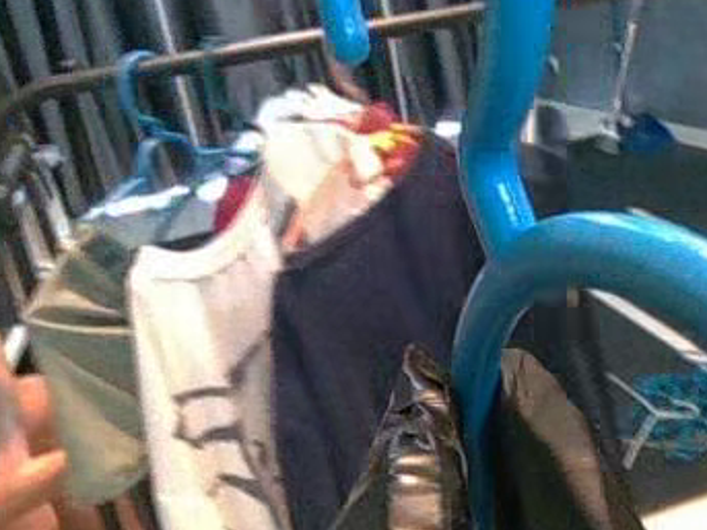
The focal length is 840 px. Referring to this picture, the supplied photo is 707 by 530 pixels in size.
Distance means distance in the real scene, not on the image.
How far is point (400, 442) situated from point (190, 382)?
1.748 feet

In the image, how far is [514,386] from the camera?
0.09 m

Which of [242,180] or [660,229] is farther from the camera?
[242,180]

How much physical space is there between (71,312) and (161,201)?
115 millimetres

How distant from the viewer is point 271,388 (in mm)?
639

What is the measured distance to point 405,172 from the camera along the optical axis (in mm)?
696

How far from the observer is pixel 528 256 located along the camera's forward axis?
0.07 m

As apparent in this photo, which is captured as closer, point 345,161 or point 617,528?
point 617,528

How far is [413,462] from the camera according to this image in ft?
0.26

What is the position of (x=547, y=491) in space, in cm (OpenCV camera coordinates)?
(1.8, 2.1, 7.5)

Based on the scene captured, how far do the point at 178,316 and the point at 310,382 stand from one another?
0.10 metres

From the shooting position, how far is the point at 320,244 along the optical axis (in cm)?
62.7

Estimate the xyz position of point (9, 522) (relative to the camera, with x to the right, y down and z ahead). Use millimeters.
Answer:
(-337, 253, 814)

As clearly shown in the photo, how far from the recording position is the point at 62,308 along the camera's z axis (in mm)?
576

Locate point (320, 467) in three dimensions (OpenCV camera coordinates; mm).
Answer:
(-24, 150, 616)

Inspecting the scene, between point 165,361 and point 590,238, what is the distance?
542 mm

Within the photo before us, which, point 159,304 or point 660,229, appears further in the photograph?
point 159,304

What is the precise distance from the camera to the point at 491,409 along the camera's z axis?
89mm

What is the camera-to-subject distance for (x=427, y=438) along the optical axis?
3.22 inches

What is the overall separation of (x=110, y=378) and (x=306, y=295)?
149 millimetres
